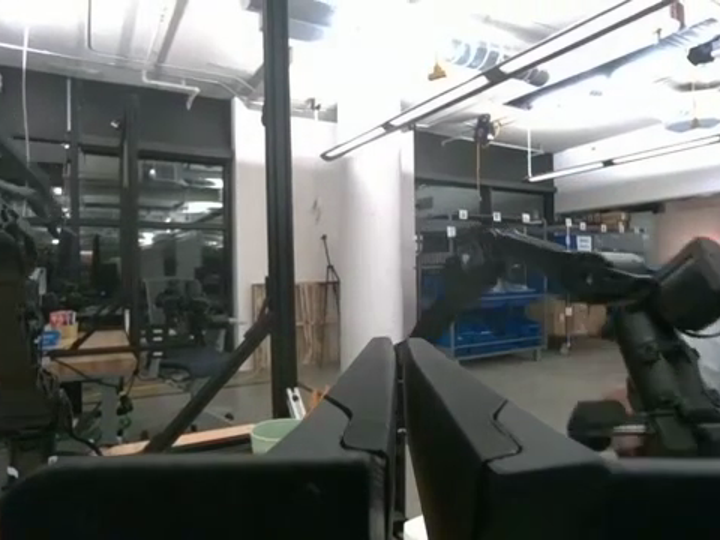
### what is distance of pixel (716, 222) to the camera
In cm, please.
Roughly 494.3 centimeters from the viewpoint.

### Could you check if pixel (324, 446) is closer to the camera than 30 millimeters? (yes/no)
no

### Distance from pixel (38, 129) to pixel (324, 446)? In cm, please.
My estimate is 492.2 centimeters.

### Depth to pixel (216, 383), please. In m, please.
0.760 meters, roughly.

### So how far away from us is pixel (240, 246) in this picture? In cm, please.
Estimated at 438.8 centimeters.

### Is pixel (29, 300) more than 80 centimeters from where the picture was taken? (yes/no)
no

